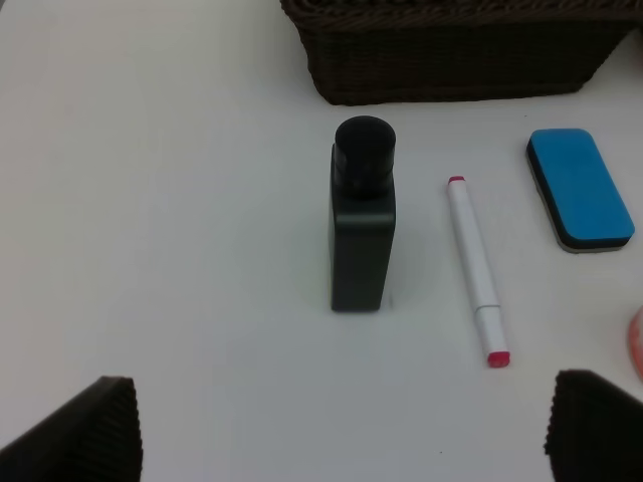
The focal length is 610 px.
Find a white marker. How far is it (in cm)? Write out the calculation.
Pixel: (474, 268)
Endpoints: (465, 275), (490, 269)
Size in the image = sqrt((490 - 465)^2 + (275 - 269)^2) = 26 px
Physical size: about 1.7 cm
Distance = focal length * physical size / size in the image = 610 * 1.7 / 26 = 39.9 cm
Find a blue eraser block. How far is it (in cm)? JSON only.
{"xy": [580, 186], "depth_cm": 46.2}
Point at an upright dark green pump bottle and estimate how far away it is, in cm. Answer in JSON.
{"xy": [364, 225], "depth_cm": 33.2}
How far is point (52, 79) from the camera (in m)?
0.540
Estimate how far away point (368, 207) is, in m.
0.333
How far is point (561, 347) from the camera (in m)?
0.404
